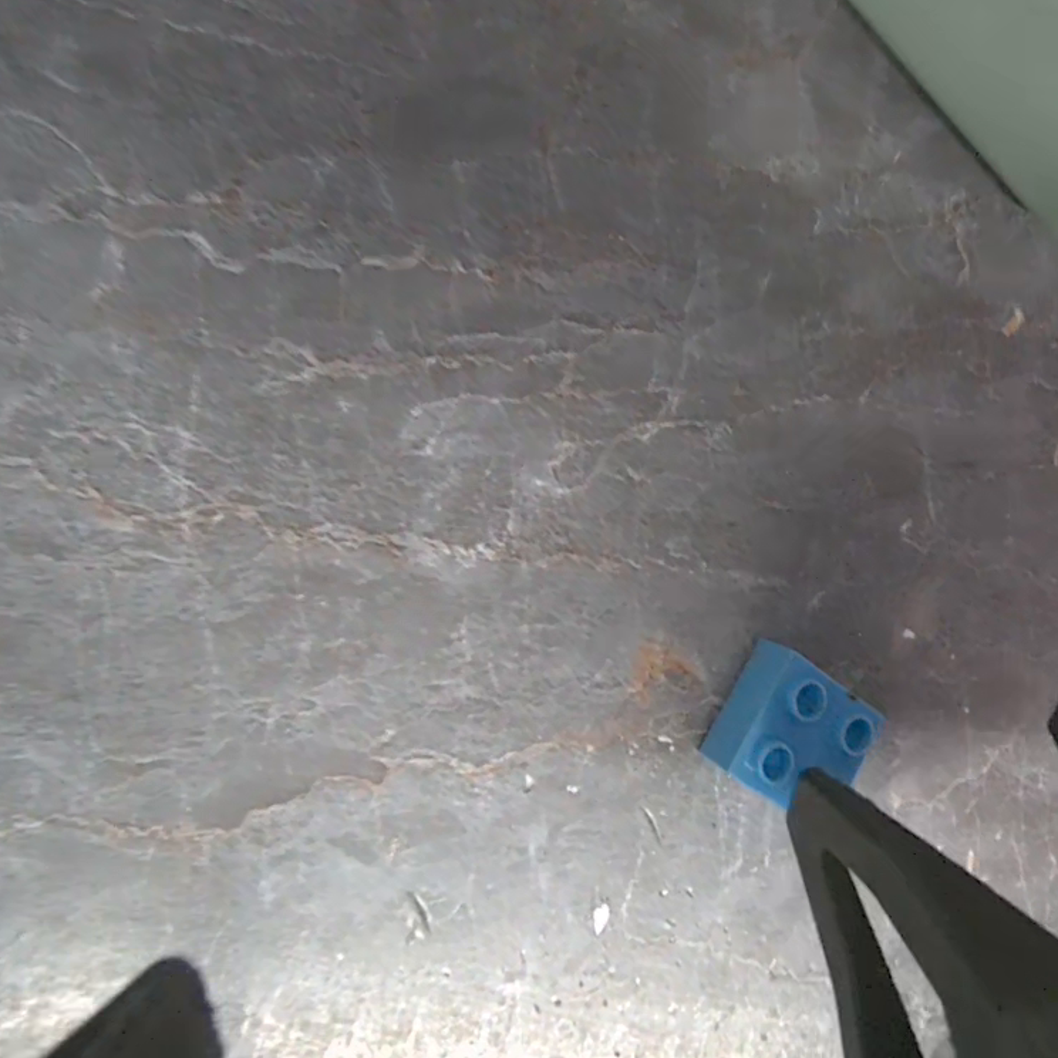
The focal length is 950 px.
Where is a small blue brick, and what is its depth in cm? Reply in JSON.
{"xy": [789, 727], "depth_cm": 23.1}
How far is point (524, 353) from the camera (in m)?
0.23
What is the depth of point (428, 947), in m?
0.22
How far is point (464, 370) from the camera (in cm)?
22.0
